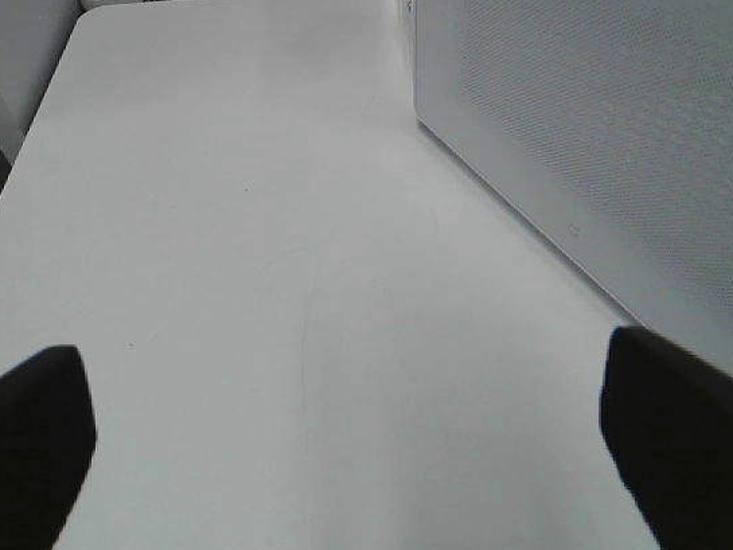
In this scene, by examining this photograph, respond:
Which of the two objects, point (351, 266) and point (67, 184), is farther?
point (67, 184)

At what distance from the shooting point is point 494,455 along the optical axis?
1.237 feet

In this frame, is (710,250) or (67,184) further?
(67,184)

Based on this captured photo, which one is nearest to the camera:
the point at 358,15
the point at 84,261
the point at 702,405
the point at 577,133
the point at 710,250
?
the point at 702,405

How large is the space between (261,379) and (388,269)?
0.115 meters

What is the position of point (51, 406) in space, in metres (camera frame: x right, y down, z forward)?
(-0.049, 0.021, 0.104)

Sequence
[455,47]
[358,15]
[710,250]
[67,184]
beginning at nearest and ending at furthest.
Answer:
1. [710,250]
2. [455,47]
3. [67,184]
4. [358,15]

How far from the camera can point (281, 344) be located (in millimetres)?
428

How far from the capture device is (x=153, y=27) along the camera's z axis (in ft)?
2.178

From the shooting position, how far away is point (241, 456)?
38.4 centimetres

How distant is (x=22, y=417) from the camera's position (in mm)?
96

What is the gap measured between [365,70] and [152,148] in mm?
201

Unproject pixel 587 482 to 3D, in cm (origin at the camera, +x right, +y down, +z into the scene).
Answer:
(11.8, 11.0, 36.6)

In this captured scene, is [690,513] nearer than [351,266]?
Yes

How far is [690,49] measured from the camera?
29.0cm

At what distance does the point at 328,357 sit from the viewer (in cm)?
42.1

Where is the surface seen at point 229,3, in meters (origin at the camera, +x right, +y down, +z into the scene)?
(-0.143, -0.284, 0.683)

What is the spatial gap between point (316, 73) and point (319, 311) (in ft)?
0.863

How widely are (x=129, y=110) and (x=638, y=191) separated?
43.4 centimetres

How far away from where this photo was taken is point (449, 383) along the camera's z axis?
0.404 meters

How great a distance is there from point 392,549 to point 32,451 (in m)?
0.283

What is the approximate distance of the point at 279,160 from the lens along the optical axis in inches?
21.01

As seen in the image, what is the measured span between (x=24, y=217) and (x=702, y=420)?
1.716 ft
